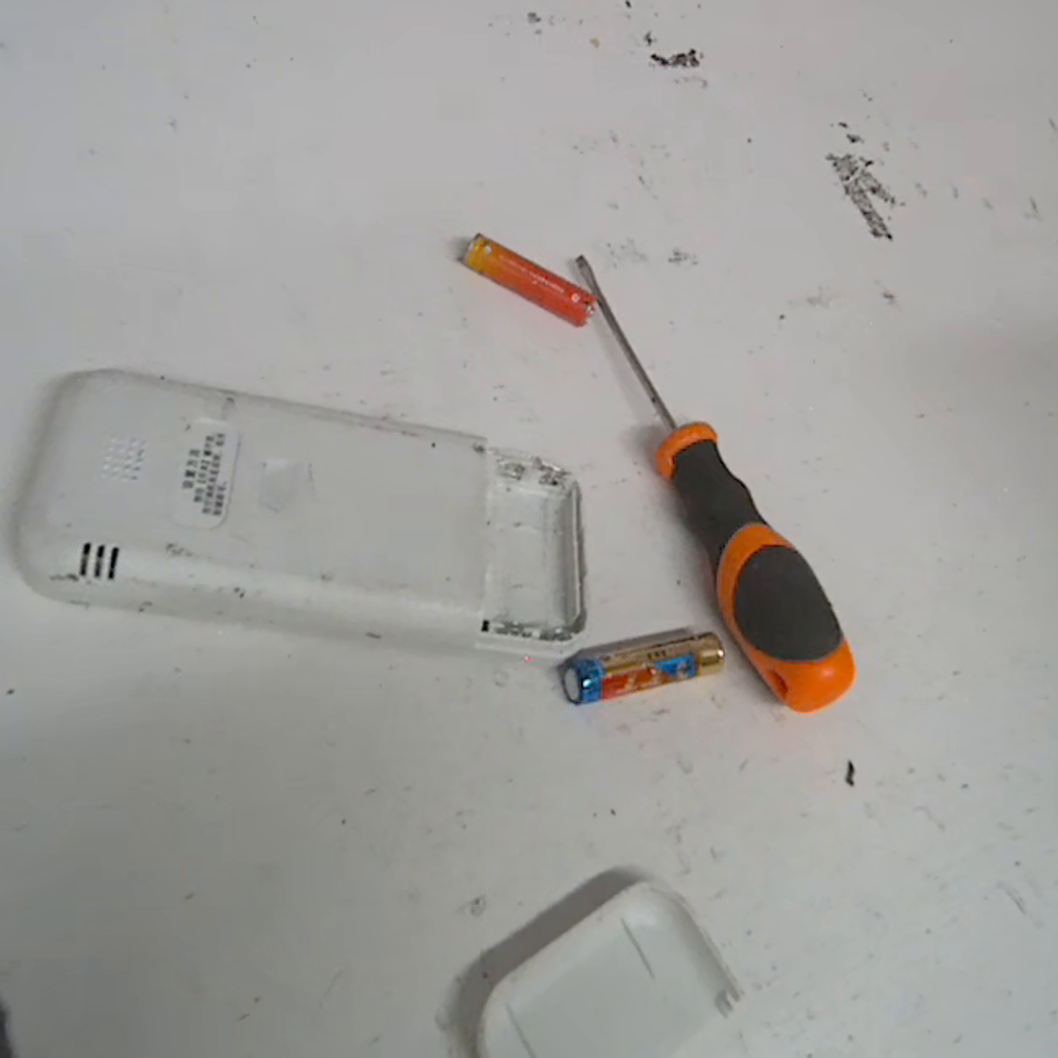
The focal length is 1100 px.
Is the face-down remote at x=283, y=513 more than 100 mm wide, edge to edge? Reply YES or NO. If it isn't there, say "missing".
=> NO.
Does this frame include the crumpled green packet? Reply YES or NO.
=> NO.
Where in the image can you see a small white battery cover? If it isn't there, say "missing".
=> x=601, y=1011
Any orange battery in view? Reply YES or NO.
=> YES.
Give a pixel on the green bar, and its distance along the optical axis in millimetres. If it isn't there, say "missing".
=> missing
